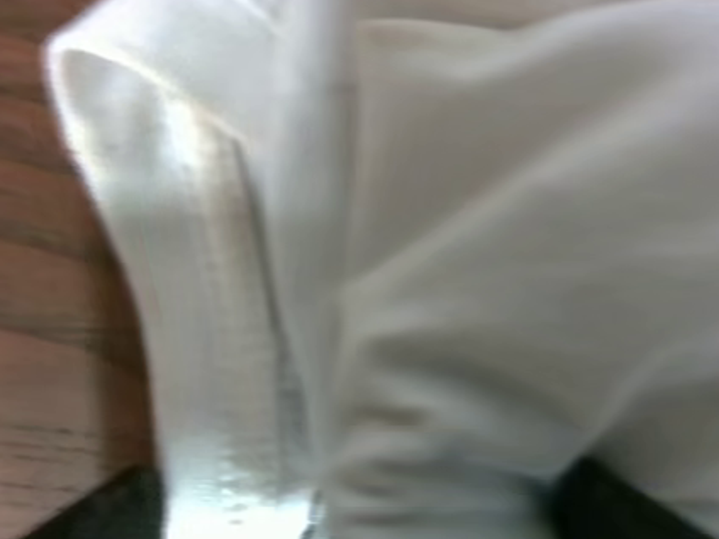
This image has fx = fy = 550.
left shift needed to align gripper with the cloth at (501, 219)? No
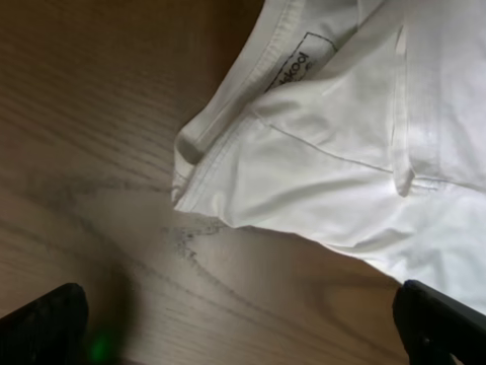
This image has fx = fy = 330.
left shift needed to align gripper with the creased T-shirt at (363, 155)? No
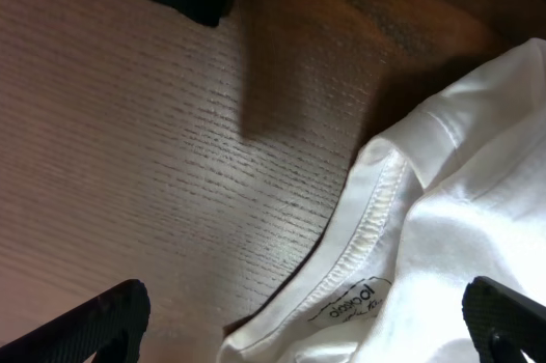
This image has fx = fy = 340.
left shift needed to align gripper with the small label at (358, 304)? No
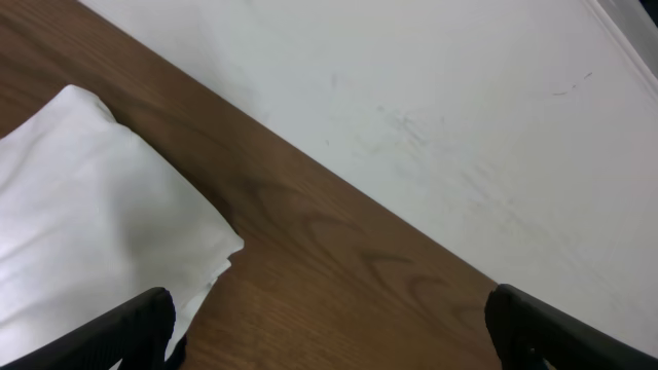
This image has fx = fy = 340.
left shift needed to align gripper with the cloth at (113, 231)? Yes
